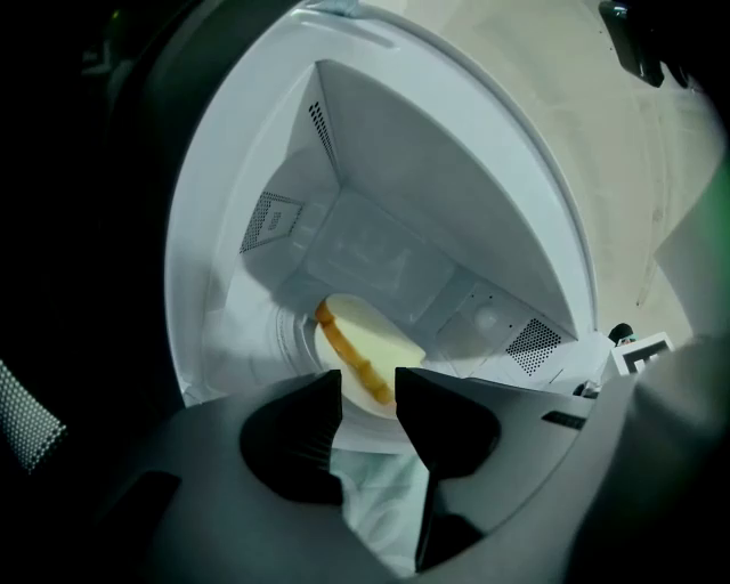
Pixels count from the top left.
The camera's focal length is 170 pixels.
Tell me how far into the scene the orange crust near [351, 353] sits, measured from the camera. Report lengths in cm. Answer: 15.9cm
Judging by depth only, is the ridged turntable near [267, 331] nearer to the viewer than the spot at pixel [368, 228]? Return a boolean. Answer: true
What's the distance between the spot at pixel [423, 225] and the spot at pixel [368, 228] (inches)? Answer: 3.9in
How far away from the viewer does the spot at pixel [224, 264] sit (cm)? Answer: 6.6cm
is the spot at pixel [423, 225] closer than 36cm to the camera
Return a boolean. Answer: true
